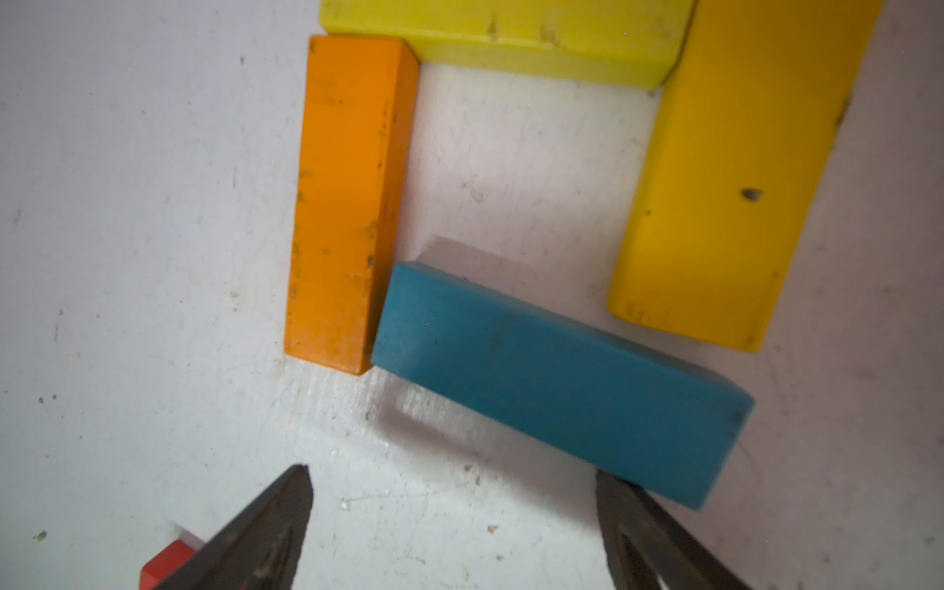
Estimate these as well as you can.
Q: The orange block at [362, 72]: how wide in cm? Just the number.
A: 3.0
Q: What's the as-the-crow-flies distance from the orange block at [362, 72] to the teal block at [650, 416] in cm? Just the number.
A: 11.1
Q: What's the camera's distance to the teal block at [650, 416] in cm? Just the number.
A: 8.0
